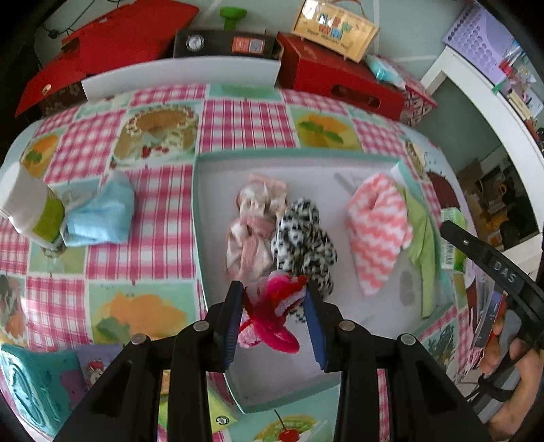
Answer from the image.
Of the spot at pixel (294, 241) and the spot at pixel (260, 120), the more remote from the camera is the spot at pixel (260, 120).
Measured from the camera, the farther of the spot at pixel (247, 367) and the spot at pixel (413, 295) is the spot at pixel (413, 295).
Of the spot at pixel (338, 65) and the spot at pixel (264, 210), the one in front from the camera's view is the spot at pixel (264, 210).
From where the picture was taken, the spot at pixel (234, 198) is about 20.5 cm away.
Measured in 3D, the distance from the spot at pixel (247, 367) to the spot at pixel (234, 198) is 16.0 cm.
